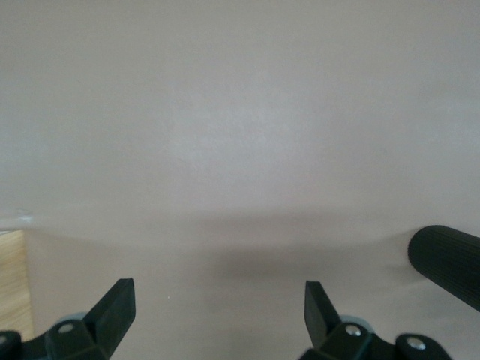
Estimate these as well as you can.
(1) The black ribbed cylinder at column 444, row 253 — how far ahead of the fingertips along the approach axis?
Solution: Around 262 millimetres
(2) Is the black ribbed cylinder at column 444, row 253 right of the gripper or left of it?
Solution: Right
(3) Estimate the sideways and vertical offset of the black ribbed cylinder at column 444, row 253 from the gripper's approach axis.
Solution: Right: 321 millimetres and down: 81 millimetres
